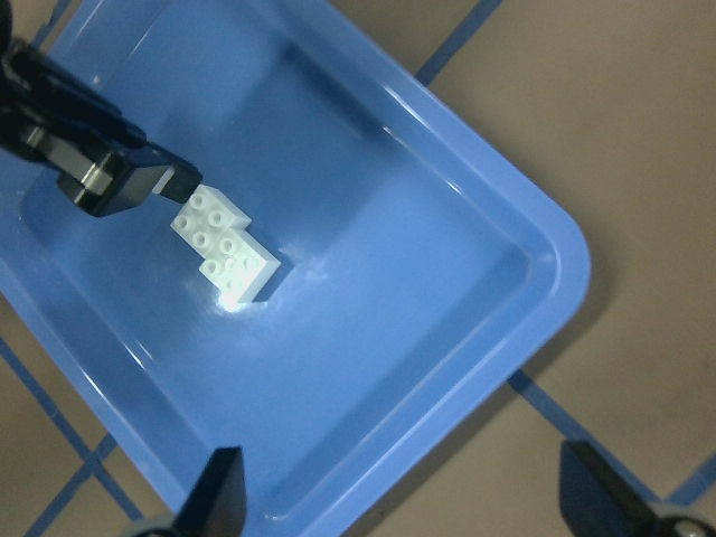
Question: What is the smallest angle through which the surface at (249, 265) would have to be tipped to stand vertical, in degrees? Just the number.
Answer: 82

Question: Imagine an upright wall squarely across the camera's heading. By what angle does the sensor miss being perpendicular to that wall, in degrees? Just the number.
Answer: 17

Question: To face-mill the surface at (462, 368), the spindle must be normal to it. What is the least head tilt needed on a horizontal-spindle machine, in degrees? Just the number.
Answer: 18

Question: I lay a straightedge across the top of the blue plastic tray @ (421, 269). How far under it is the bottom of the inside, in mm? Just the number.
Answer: 31

